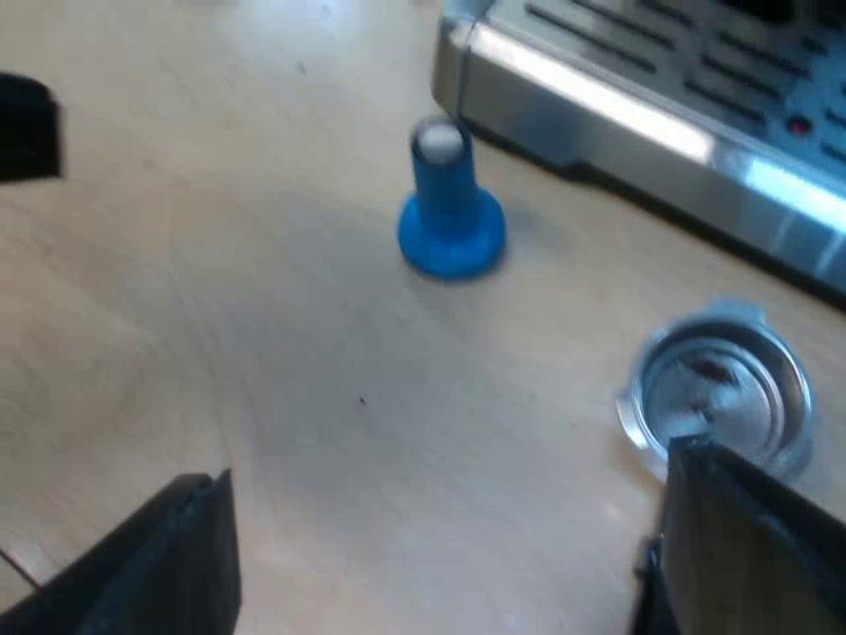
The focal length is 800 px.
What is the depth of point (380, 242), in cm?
38.8
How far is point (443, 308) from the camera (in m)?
0.371
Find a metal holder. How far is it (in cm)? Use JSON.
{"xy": [721, 390], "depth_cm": 29.5}
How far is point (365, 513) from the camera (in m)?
0.333
